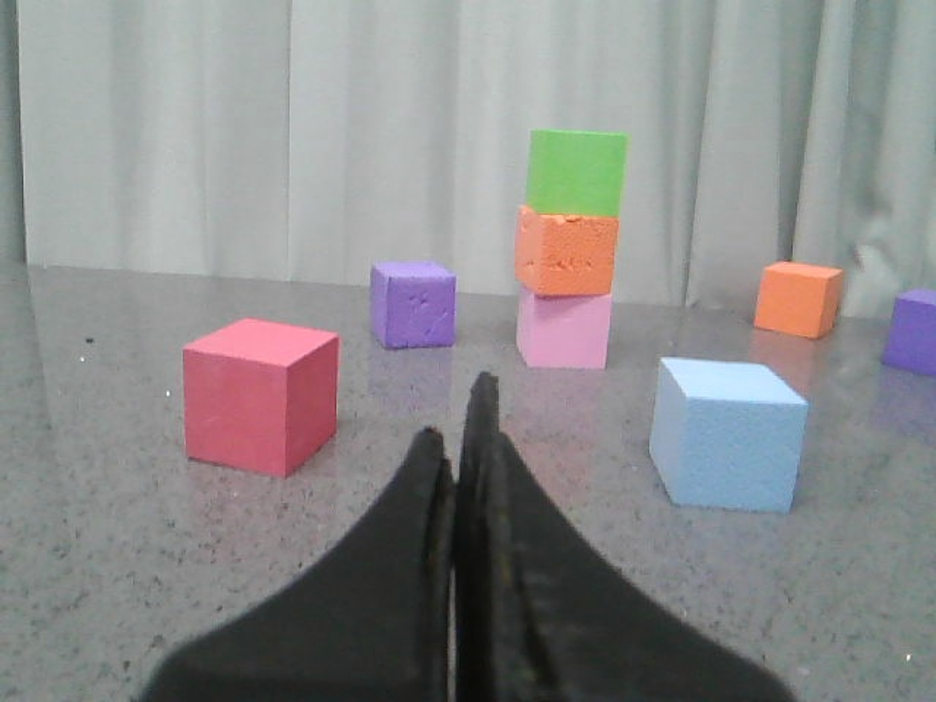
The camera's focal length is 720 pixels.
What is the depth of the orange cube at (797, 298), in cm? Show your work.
Physical span ≈ 7.5 cm
Edges: (759, 292), (837, 305)
Span in pixels = √((837 - 759)² + (305 - 292)²) = 79 px
Depth = focal length · physical span / span in pixels = 720 · 7.5 / 79 = 68.4 cm
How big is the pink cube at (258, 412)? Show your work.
Physical span ≈ 8.8 cm
Edges: (256, 472), (262, 320)
Span in pixels = √((262 - 256)² + (472 - 320)²) = 152 px
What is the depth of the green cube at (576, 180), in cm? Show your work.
Physical span ≈ 5.8 cm
Edges: (574, 214), (579, 132)
Span in pixels = √((579 - 574)² + (214 - 132)²) = 82 px
Depth = focal length · physical span / span in pixels = 720 · 5.8 / 82 = 50.9 cm
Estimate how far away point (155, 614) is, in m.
0.27
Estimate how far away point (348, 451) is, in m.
0.41
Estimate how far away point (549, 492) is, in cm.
37.2
